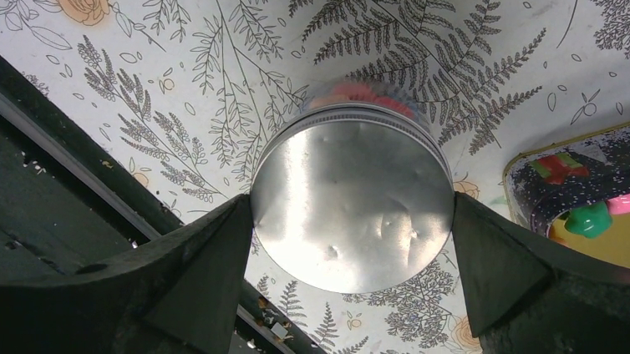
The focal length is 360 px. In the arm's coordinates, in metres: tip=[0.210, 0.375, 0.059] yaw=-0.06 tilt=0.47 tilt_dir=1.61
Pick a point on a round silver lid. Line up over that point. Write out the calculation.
Round silver lid: at (353, 191)
Where the gripper would land: (351, 202)
Offset right in the image ≈ 0.002 m
Offset up in the image ≈ 0.011 m
Image right, in the arm's axes = (cos(yaw), sin(yaw)) = (cos(-0.06), sin(-0.06)) = (0.998, -0.060)
Image up, in the arm's axes = (-sin(yaw), cos(yaw)) = (0.060, 0.998)
Move = offset right × image right + offset up × image up = 0.002 × (0.998, -0.060) + 0.011 × (0.060, 0.998) = (0.003, 0.011) m
New position = tip + move = (0.210, 0.375) + (0.003, 0.011) = (0.213, 0.386) m
Length of the move = √(0.003² + 0.011²) = 0.011 m
Already lined up (within 0.02 m)? 0.011 < 0.02, so yes
